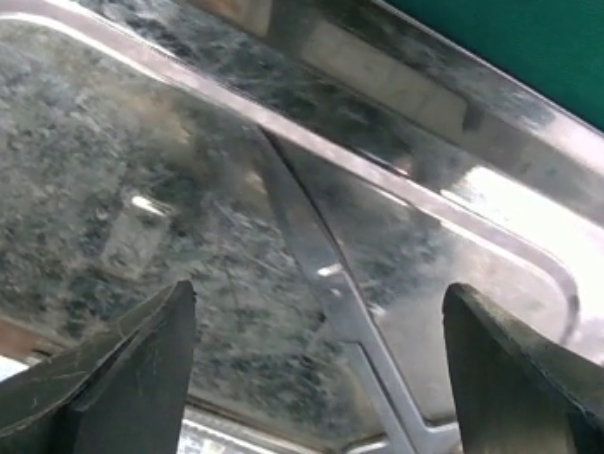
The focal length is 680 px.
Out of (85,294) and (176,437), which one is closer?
(176,437)

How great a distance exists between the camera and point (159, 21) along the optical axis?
136mm

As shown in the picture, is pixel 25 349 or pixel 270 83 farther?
pixel 25 349

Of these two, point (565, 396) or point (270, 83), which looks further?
point (270, 83)

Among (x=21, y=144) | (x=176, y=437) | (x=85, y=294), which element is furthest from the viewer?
(x=85, y=294)

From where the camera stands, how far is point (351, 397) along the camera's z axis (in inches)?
7.69

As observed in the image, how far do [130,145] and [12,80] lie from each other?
0.028m

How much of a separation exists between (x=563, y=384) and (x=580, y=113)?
0.248 feet

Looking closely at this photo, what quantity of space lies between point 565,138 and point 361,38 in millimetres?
49

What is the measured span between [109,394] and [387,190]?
0.276 feet

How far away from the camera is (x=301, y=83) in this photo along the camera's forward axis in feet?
0.467

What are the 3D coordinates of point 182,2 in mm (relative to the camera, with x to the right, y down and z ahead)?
(-24, -44, 134)

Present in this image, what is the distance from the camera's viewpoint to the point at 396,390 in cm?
19.2

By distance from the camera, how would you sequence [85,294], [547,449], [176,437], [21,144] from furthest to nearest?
[85,294] → [21,144] → [176,437] → [547,449]

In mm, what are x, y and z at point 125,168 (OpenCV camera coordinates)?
(-40, -13, 156)

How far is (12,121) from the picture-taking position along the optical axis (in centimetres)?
15.1

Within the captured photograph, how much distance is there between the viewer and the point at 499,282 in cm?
16.9

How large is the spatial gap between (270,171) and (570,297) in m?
0.083

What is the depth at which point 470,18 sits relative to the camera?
0.434 ft

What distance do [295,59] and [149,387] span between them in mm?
70

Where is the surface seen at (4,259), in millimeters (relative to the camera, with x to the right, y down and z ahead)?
(-75, 8, 173)

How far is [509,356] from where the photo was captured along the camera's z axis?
3.86 inches

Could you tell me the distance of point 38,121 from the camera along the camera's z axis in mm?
151
